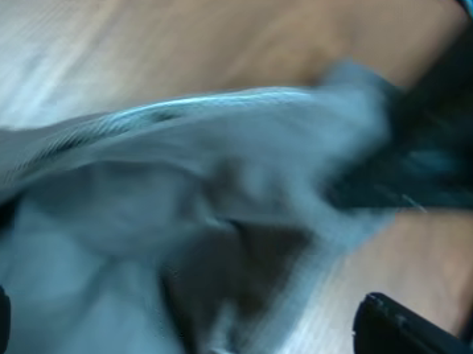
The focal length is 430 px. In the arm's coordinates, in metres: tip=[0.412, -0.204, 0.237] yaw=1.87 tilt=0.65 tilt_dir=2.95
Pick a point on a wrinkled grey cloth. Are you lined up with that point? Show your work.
Wrinkled grey cloth: pixel (164, 245)
Where the gripper would land if lowered vertically: (74, 231)
Gap right in the image ≈ 0.072 m
Gap up in the image ≈ -0.012 m
Image right, in the arm's axes = (cos(yaw), sin(yaw)) = (cos(1.87), sin(1.87)) = (-0.295, 0.956)
Image up, in the arm's axes = (-sin(yaw), cos(yaw)) = (-0.956, -0.295)
Move = gap right * image right + gap up * image up = 0.072 * (-0.295, 0.956) + (-0.012) * (-0.956, -0.295) = (-0.010, 0.072) m
Target = tip + move = (0.412, -0.204) + (-0.010, 0.072) = (0.402, -0.132) m
Length of the move = sqrt((-0.010)^2 + 0.072^2) = 0.073 m
Lined up (within 0.02 m)? 0.073 >= 0.02, so no
